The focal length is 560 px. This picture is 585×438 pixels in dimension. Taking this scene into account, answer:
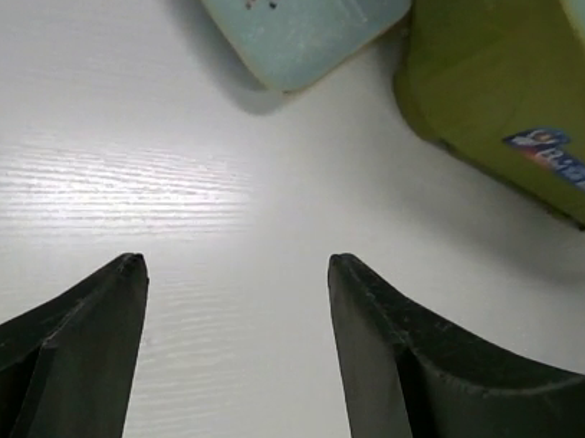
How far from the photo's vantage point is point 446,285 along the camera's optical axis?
1.560 feet

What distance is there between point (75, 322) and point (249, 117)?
0.32m

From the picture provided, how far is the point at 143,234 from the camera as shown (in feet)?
1.09

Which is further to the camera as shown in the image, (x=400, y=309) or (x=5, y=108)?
(x=5, y=108)

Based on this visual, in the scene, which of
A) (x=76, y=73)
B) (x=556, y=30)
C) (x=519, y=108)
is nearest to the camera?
(x=76, y=73)

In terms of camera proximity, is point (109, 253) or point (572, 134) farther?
point (572, 134)

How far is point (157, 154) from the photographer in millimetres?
348

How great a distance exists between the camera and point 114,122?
1.103ft

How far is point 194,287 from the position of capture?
0.34 m

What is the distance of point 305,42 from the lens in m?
0.43

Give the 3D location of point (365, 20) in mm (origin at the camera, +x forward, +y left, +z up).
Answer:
(465, -60, 164)

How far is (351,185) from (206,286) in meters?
0.15

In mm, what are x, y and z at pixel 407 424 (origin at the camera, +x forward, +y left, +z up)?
(77, -15, -27)

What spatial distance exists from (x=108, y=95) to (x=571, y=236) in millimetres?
491

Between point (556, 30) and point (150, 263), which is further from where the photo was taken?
point (556, 30)

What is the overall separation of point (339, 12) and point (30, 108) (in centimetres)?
26.1

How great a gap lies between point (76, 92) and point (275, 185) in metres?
0.14

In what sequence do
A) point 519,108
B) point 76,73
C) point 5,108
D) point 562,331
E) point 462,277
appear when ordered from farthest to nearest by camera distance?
point 562,331, point 462,277, point 519,108, point 76,73, point 5,108

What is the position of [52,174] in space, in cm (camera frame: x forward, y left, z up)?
(30.8, 13.6, 2.5)

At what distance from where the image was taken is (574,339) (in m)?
0.56

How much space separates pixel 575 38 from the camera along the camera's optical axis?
0.35 m

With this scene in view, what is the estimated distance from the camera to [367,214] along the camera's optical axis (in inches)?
17.36

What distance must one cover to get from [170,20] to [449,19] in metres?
0.22
